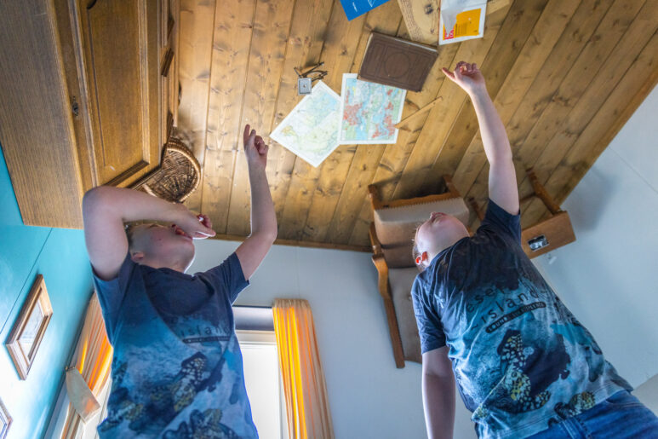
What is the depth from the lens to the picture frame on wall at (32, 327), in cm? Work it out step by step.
Opposite edges: (39, 274), (23, 380)
Real size across the line of sight ~ 34.8 cm
Size in the image = sqrt((39 - 23)**2 + (380 - 274)**2) = 107 px
Focal length ~ 480 px
Depth = focal length * real size / size in the image = 480 * 34.8 / 107 = 156.1 cm
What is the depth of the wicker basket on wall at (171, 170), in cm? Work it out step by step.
Opposite edges: (179, 138), (139, 190)
Real size across the line of sight ~ 28.5 cm
Size in the image = sqrt((179 - 139)**2 + (190 - 138)**2) = 66 px
Depth = focal length * real size / size in the image = 480 * 28.5 / 66 = 207.3 cm
